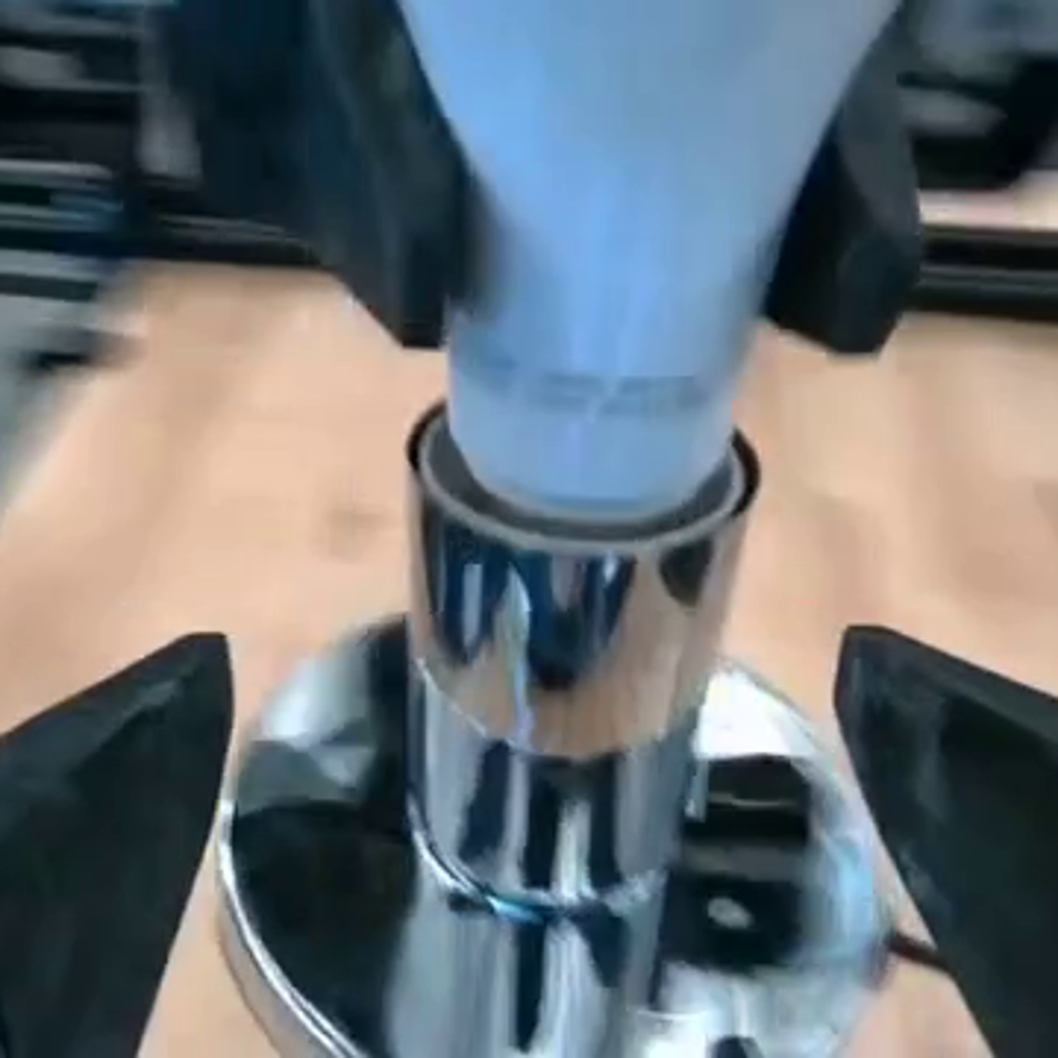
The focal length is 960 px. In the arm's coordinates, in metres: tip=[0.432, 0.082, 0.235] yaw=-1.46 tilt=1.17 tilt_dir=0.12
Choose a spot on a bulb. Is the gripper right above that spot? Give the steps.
Bulb: pixel (636, 107)
Spot straight below the gripper: (534, 689)
Gap right in the picture: about 0.003 m
Gap up in the picture: about 0.003 m
Picture right, in the arm's axes = (cos(yaw), sin(yaw)) = (cos(-1.46), sin(-1.46)) = (0.111, -0.994)
Picture up, in the arm's axes = (-sin(yaw), cos(yaw)) = (0.994, 0.111)
Move = gap right * picture right + gap up * picture up = 0.003 * (0.111, -0.994) + 0.003 * (0.994, 0.111) = (0.003, -0.003) m
Target = tip + move = (0.432, 0.082) + (0.003, -0.003) = (0.435, 0.079) m
Distance to move = sqrt(0.003^2 + (-0.003)^2) = 0.004 m
Lined up (within 0.02 m)? 0.004 < 0.02, so yes
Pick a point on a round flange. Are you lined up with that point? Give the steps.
Round flange: pixel (354, 930)
Spot straight below the gripper: (534, 689)
Gap right in the picture: about -0.025 m
Gap up in the picture: about -0.003 m
Picture right, in the arm's axes = (cos(yaw), sin(yaw)) = (cos(-1.46), sin(-1.46)) = (0.111, -0.994)
Picture up, in the arm's axes = (-sin(yaw), cos(yaw)) = (0.994, 0.111)
Move = gap right * picture right + gap up * picture up = -0.025 * (0.111, -0.994) + (-0.003) * (0.994, 0.111) = (-0.006, 0.025) m
Target = tip + move = (0.432, 0.082) + (-0.006, 0.025) = (0.426, 0.107) m
Distance to move = sqrt((-0.006)^2 + 0.025^2) = 0.026 m
Lined up (within 0.02 m)? 0.026 >= 0.02, so no
